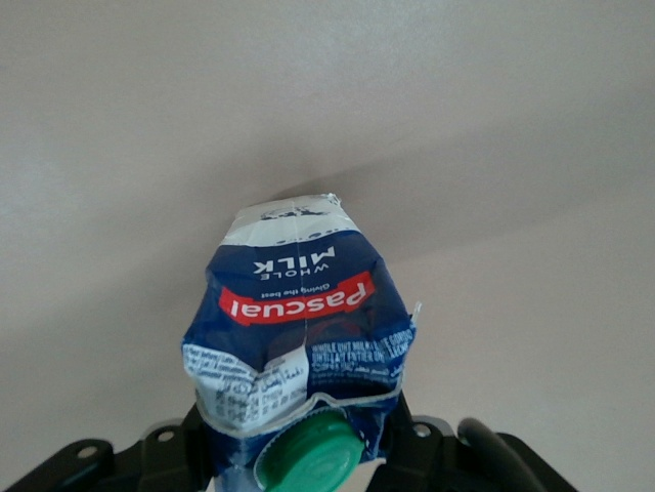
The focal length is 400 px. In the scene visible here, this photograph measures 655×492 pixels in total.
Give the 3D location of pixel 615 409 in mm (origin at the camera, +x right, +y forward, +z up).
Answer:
(285, 392, -161)

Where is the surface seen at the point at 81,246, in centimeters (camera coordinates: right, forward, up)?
(-20.1, 31.8, 0.1)

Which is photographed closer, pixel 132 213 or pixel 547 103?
pixel 547 103

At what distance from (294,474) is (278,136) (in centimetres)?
23.7

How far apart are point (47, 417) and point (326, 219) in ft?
1.182

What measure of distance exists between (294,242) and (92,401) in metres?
0.314

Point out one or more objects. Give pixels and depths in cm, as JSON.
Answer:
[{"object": "milk carton", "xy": [297, 329], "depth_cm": 11.8}]

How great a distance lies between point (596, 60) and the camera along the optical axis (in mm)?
280

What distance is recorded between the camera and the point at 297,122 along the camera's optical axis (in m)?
0.289

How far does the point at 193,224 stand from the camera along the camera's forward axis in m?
0.314

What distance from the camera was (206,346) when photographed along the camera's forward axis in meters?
0.111

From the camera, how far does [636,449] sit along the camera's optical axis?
0.411 meters

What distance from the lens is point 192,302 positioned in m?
0.337

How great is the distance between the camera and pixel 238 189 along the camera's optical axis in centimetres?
30.5

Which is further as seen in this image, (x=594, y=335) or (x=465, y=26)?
(x=594, y=335)

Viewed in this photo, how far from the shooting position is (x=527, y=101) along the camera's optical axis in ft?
0.946

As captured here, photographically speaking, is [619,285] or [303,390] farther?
[619,285]

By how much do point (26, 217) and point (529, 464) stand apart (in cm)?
36.6
